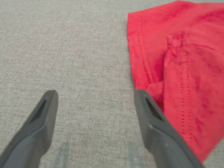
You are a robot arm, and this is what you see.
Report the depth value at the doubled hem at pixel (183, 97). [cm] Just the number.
13.9
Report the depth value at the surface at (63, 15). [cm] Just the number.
26.3
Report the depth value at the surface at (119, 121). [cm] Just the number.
14.8
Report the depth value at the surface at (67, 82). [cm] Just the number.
17.2
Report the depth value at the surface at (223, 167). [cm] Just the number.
13.0
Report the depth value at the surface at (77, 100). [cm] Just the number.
15.9
